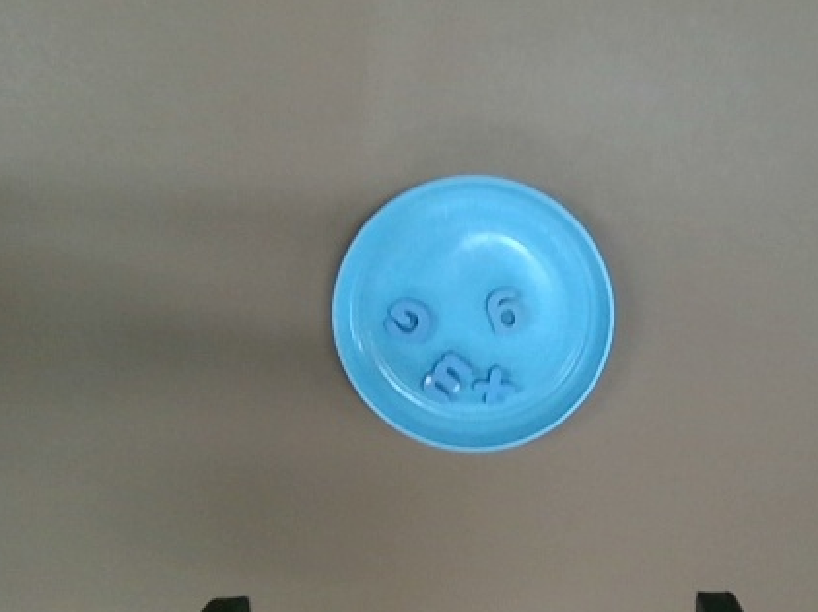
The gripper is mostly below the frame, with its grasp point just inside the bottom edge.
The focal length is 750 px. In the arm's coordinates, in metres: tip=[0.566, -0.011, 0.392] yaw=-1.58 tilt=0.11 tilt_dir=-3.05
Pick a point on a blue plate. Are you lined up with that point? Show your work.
Blue plate: at (473, 296)
Spot straight below the gripper: (496, 297)
Gap right in the picture ≈ -0.016 m
Gap up in the picture ≈ 0.001 m
Picture right, in the arm's axes = (cos(yaw), sin(yaw)) = (cos(-1.58), sin(-1.58)) = (-0.009, -1.000)
Picture up, in the arm's axes = (-sin(yaw), cos(yaw)) = (1.000, -0.009)
Move = gap right × picture right + gap up × picture up = -0.016 × (-0.009, -1.000) + 0.001 × (1.000, -0.009) = (0.001, 0.016) m
Goal = tip + move = (0.566, -0.011) + (0.001, 0.016) = (0.567, 0.005) m
Length of the move = √(0.001² + 0.016²) = 0.016 m
Lined up (within 0.02 m)? 0.016 < 0.02, so yes
